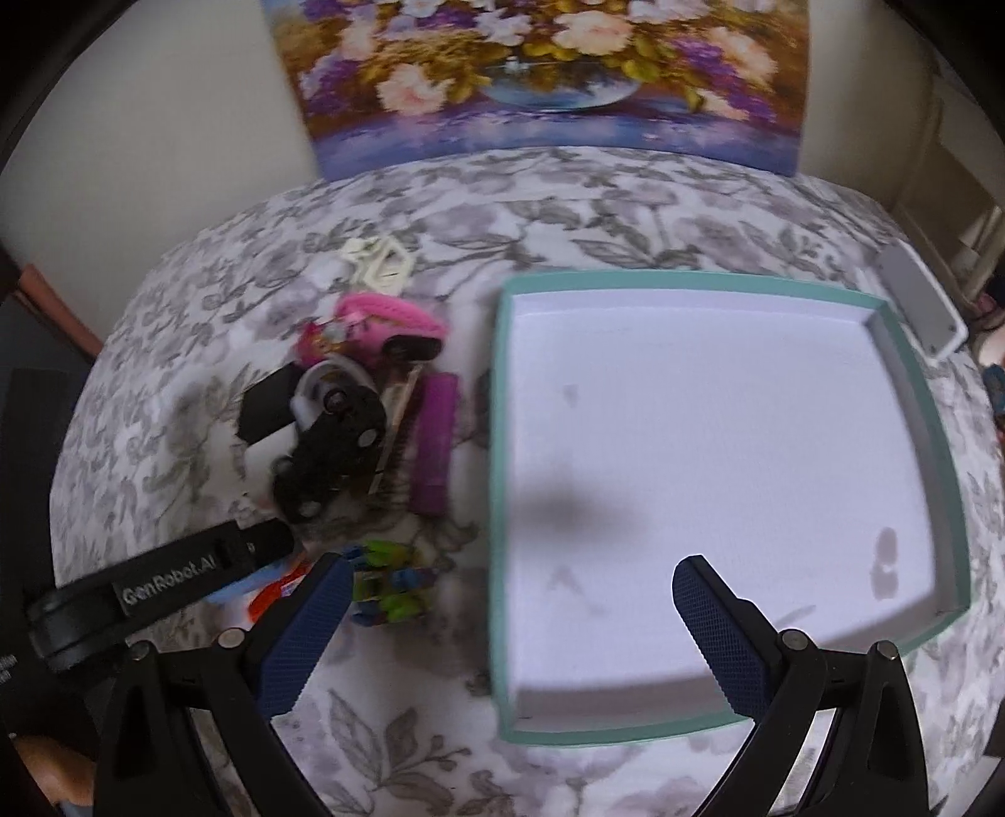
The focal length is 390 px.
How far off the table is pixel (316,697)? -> Its height is 0.0 in.
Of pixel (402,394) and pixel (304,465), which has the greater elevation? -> Pixel (304,465) is higher.
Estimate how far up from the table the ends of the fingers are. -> The drop is 2.1 in.
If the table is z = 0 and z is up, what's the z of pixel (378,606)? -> Its height is 1.4 in.
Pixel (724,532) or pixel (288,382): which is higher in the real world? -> It's pixel (288,382).
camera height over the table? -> It's 7.3 in up.
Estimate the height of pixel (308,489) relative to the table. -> It's 1.5 in up.
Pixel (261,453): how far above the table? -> It's 1.0 in up.
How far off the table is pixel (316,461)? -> Its height is 1.7 in.
